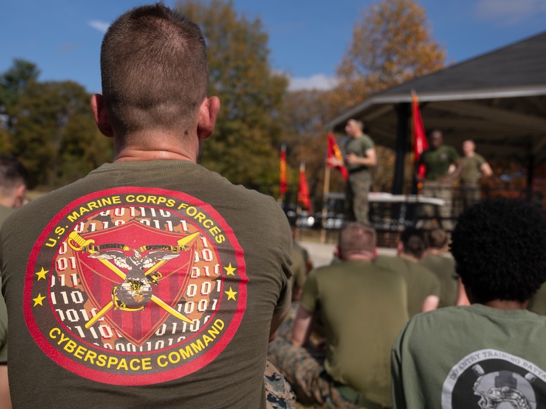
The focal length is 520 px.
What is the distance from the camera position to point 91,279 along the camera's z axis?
1.34m

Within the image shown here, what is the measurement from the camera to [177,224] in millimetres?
1414

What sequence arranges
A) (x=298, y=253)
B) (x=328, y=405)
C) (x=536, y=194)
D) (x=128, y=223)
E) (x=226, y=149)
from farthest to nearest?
(x=226, y=149)
(x=536, y=194)
(x=298, y=253)
(x=328, y=405)
(x=128, y=223)

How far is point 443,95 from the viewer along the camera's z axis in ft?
42.0

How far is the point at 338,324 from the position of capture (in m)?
4.03

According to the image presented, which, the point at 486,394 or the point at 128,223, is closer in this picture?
the point at 128,223

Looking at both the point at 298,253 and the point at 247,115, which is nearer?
the point at 298,253

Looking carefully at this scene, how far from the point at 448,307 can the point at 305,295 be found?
7.09 feet

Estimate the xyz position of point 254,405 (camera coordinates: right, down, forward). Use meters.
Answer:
(-0.05, 0.57, 1.47)

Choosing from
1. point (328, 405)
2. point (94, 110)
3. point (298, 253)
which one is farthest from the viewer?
point (298, 253)

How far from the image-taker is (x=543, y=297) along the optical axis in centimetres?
415

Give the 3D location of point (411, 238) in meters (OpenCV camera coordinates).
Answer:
(1.50, 0.37, 5.65)

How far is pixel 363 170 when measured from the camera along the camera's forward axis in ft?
31.6

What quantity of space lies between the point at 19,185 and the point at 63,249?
394 centimetres

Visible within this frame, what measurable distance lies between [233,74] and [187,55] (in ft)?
90.0

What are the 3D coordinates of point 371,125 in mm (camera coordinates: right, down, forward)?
(3389, -2718, 17854)

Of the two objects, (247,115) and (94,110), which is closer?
(94,110)

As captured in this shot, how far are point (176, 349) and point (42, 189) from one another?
4893 centimetres

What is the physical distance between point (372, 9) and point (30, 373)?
83.4 ft

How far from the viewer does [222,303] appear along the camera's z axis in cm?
139

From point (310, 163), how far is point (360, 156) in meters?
25.7

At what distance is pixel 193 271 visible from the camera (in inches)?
54.5

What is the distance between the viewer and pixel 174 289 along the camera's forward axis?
1.35m
